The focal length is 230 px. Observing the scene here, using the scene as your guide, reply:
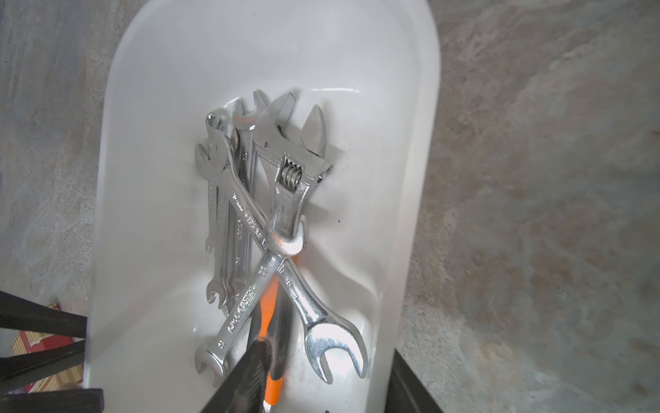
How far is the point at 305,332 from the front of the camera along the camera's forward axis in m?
0.14

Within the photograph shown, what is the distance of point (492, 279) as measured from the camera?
11.9cm

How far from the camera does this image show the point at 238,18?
0.12m

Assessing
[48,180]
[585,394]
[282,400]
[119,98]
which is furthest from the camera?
[48,180]

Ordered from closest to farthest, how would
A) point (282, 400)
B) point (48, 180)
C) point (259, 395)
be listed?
point (259, 395), point (282, 400), point (48, 180)

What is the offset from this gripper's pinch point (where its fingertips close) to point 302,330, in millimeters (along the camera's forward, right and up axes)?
(59, -14, -22)

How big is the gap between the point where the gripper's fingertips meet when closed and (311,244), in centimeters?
6.4

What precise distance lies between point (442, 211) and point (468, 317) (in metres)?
0.05

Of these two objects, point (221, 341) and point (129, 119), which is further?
point (221, 341)

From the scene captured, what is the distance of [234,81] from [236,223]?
0.291 ft

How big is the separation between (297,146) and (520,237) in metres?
0.13

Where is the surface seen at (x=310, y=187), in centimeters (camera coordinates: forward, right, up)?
(14.0, -0.7, 1.5)

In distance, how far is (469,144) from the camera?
12.2cm

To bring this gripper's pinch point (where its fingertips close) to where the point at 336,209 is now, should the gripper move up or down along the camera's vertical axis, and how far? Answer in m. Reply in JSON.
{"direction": "up", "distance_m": 0.053}

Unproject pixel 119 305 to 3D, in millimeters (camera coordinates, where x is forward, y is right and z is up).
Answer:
(158, -139, -58)

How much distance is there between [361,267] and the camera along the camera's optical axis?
5.51 inches

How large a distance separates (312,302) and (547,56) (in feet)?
0.55

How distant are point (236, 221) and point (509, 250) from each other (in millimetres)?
161

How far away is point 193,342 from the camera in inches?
7.42

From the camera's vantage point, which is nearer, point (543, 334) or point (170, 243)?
point (543, 334)

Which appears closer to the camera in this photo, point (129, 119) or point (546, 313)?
point (546, 313)

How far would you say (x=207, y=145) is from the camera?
174mm

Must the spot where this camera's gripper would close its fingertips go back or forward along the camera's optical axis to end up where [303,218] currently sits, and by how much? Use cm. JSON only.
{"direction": "forward", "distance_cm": 5.1}

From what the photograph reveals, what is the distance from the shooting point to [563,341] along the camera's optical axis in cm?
10.9

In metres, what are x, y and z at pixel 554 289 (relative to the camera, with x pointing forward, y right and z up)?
(0.110, 0.111, -0.034)

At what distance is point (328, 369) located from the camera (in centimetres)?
14.3

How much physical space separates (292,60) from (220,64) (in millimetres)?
47
